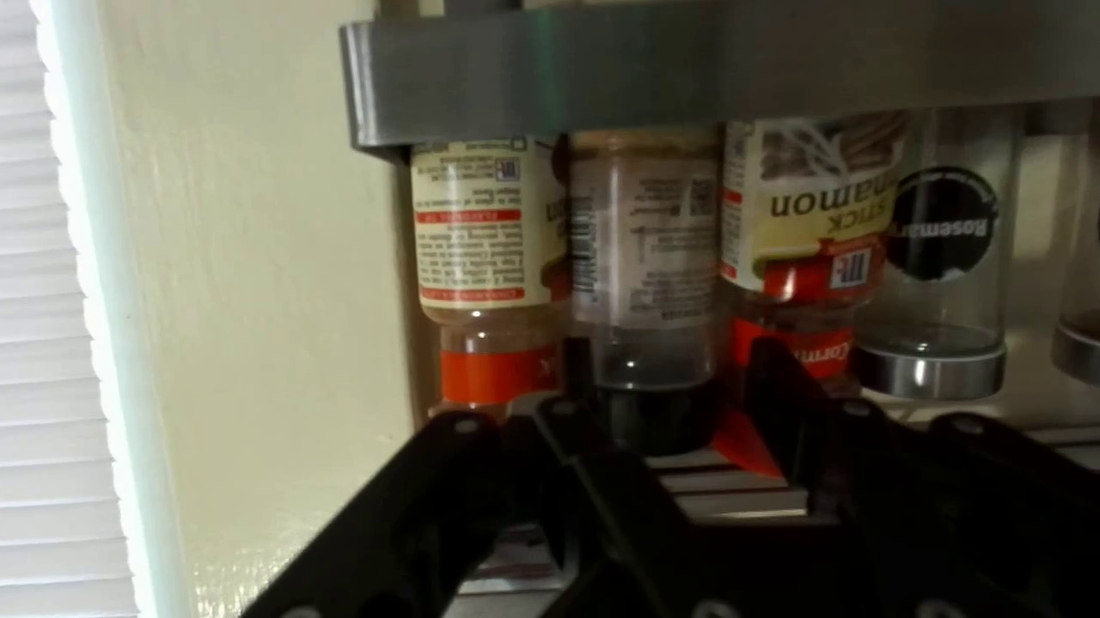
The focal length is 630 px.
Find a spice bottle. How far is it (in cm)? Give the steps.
Location: (486, 183)
Endpoints: (418, 282), (569, 274)
Size in the image = sqrt((569 - 418)^2 + (282 - 274)^2) = 151 px
Real size ≈ 4.3 cm
Distance = focal length * real size / size in the image = 630 * 4.3 / 151 = 17.9 cm
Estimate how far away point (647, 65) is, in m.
0.130
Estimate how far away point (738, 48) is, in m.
0.129
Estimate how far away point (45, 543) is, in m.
0.328
